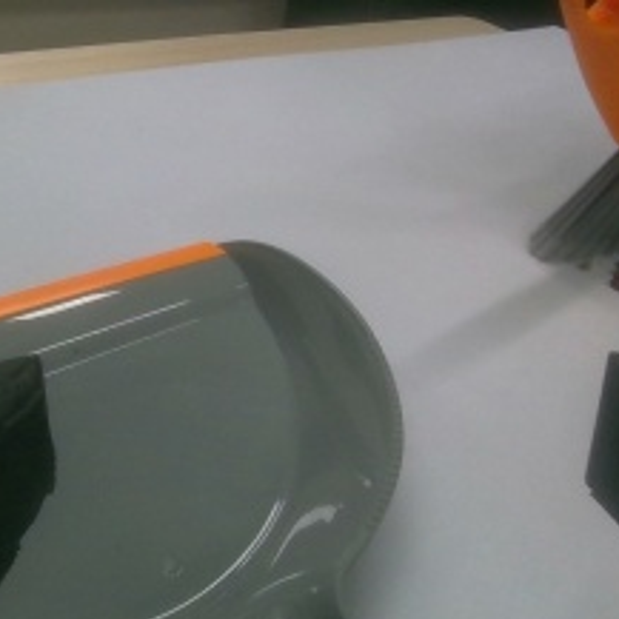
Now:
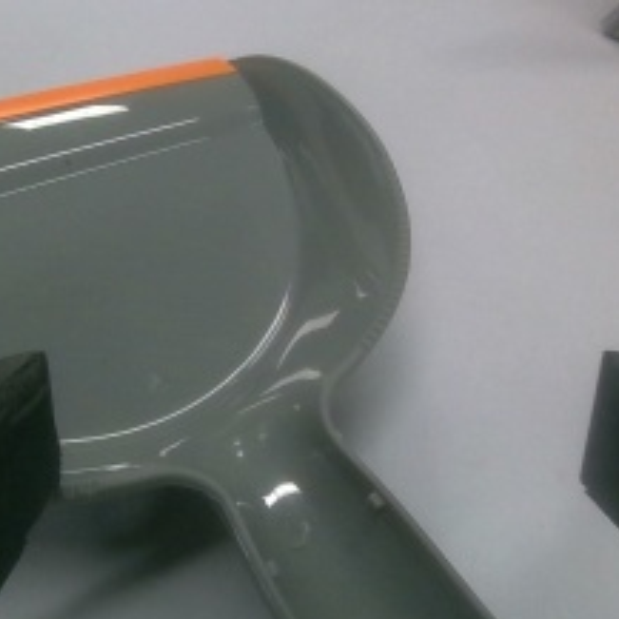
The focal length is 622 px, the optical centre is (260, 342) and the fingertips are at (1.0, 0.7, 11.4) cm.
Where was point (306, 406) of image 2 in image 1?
[323, 587]
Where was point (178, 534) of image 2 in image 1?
out of view
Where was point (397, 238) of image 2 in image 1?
[390, 417]
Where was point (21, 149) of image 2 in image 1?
[31, 339]
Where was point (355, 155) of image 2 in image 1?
[340, 332]
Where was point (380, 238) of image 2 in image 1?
[375, 419]
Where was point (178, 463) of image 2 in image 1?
out of view
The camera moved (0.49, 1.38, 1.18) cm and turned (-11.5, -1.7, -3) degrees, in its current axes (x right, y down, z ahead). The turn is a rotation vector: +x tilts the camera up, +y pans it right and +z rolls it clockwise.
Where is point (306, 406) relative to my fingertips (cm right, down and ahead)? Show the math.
Match in image 1: (323, 587)
Lens distortion: small
With the camera's turn undone = (323, 587) rotated by (11.5, 1.7, 3) degrees = (329, 455)
Parallax in y = 455 - 406 = 49 px
Pixels from centre = 455 - 342 = 113 px
Depth = (focal length · move down - pixels from centre · move ahead) / parallax = (622 · 1.38 - 113 · 1.18) / 49 = (858.36 - 133.34) / 49 = 725.02 / 49 = 14.8 cm
Right of the camera = (x - centre x) · depth / focal length = (306 - 260) · 14.8 / 622 = 1.1 cm
Down from the camera = (y - centre y) · depth / focal length = (406 - 342) · 14.8 / 622 = 1.5 cm
From the fingertips = (right, down, depth) - fingertips = (1.1, 1.5, 14.8) - (1.0, 0.7, 11.4) = (0.1, 0.8, 3.4) cm
Between the fingers? no
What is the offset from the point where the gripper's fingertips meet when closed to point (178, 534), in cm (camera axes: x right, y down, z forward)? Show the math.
Match in image 1: out of view, so can't triangulate
Estimated depth ≈ 13.4 cm
Right of the camera = (x - centre x) · depth / focal length = (178 - 260) · 13.4 / 622 = -1.8 cm
Down from the camera = (y - centre y) · depth / focal length = (534 - 342) · 13.4 / 622 = 4.1 cm
From the fingertips = (right, down, depth) - fingertips = (-1.8, 4.1, 13.4) - (1.0, 0.7, 11.4) = (-2.8, 3.4, 2.0) cm
Between the fingers? no
